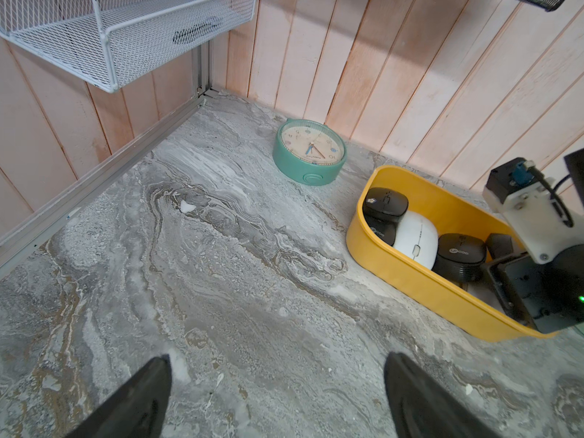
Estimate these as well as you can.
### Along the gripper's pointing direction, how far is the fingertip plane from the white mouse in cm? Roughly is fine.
21 cm

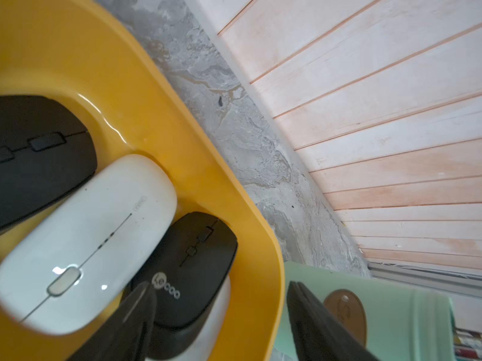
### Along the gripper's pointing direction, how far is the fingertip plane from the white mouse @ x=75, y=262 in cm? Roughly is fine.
1 cm

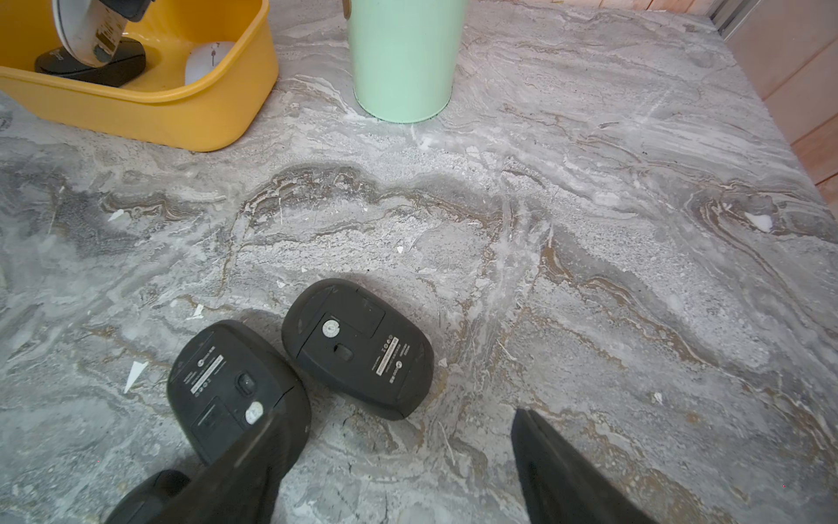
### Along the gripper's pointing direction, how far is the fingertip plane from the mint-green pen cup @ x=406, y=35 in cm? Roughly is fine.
22 cm

